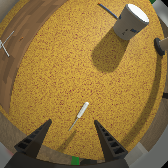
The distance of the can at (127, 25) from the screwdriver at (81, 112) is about 264 mm.
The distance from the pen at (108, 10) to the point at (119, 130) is 451 mm.
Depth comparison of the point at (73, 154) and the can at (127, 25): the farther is the point at (73, 154).
